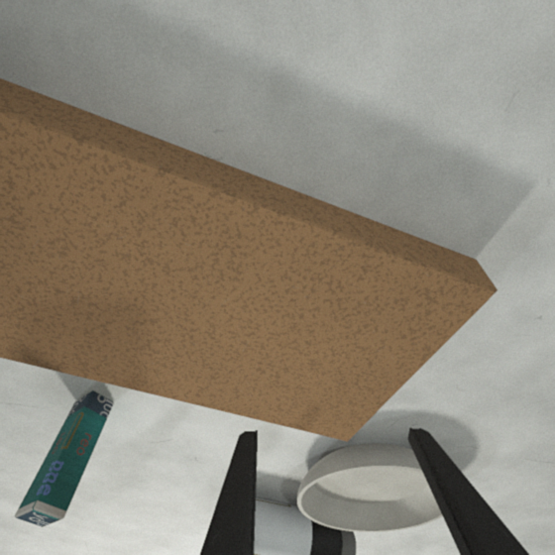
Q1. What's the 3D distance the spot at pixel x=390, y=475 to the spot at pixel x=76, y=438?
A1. 21.8 centimeters

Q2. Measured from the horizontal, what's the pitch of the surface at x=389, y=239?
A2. 90°

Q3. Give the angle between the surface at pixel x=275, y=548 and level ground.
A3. 47°

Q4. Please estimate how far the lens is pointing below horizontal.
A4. 52°

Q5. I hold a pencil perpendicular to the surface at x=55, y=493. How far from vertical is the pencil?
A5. 90°

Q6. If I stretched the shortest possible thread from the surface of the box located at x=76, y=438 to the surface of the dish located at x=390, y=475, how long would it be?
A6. 13.9 centimeters

